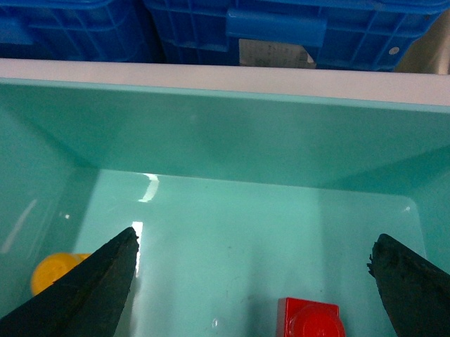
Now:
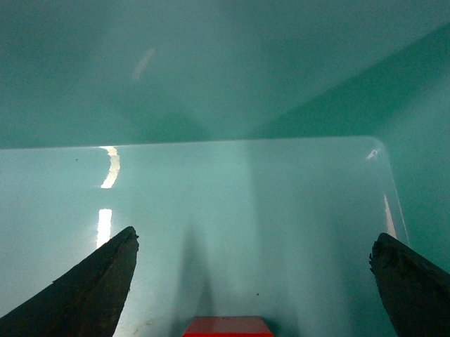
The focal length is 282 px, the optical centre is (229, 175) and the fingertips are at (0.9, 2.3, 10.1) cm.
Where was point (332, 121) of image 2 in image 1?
[378, 185]
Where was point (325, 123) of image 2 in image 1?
[373, 185]
